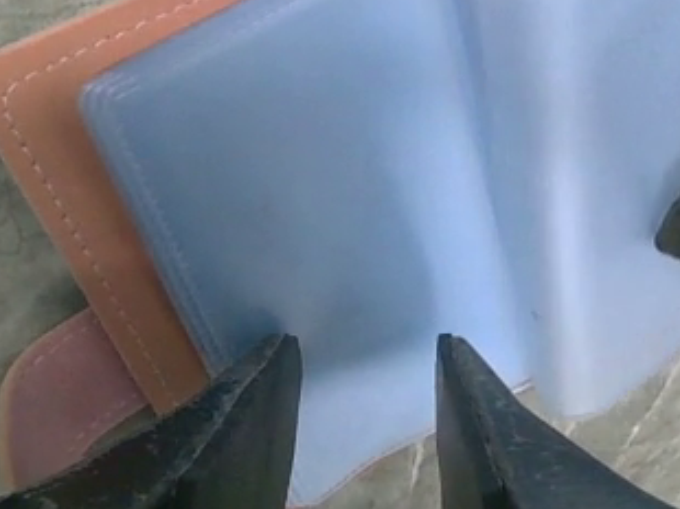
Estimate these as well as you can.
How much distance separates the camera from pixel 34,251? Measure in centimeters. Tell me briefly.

The estimated depth of pixel 34,251 from the camera is 13.2 cm.

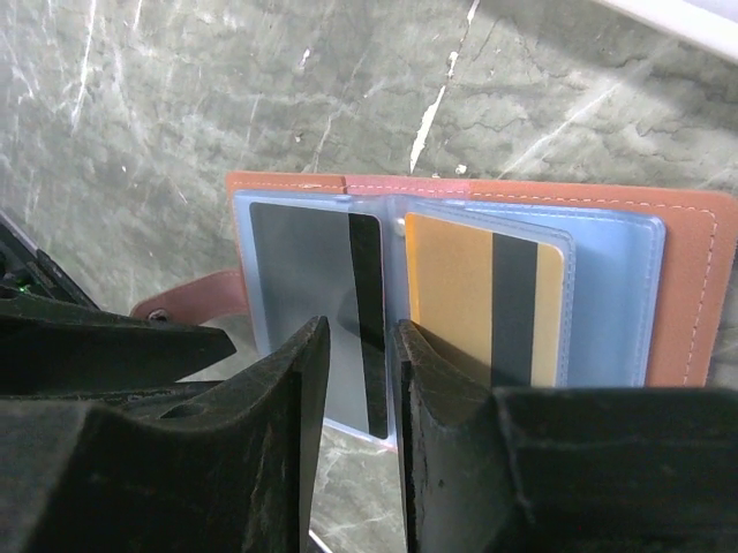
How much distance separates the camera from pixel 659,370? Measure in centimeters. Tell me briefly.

The estimated depth of pixel 659,370 from the camera is 10.9 cm.

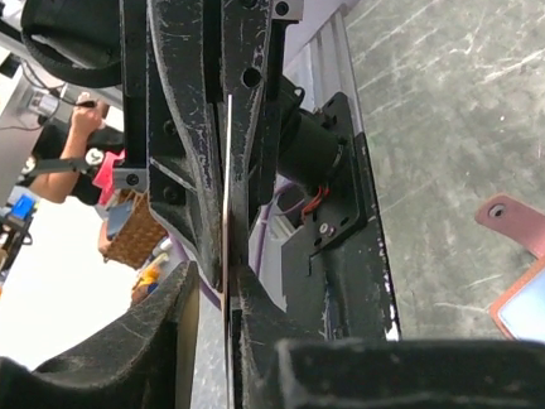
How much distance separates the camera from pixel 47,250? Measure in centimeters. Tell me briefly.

The estimated depth of pixel 47,250 from the camera is 272.5 cm.

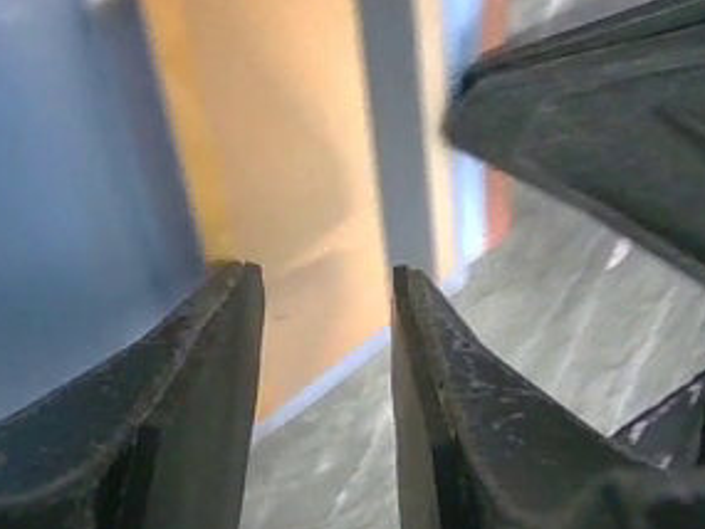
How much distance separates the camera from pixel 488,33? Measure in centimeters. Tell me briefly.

The estimated depth of pixel 488,33 from the camera is 18.4 cm.

